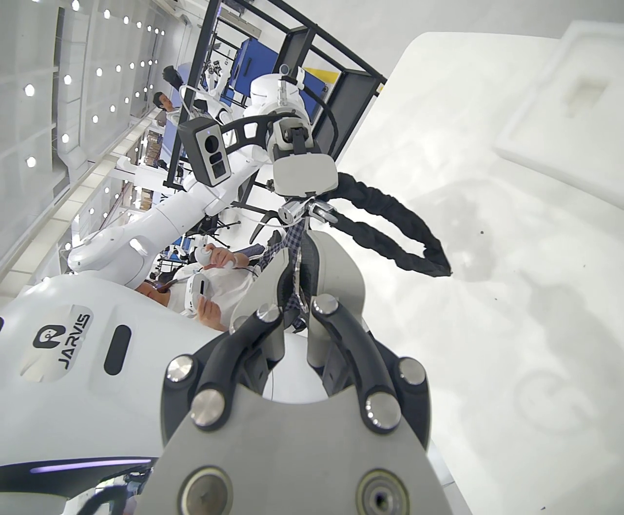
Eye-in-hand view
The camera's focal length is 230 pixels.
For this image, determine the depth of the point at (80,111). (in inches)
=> About 166.0 inches from the camera.
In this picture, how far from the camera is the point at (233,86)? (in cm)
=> Around 167.5 centimetres.
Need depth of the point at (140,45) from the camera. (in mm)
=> The depth is 4859 millimetres.
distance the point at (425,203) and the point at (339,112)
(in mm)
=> Around 920 millimetres.
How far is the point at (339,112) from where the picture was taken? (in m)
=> It's 1.162 metres away.
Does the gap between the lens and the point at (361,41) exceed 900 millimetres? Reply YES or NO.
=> YES
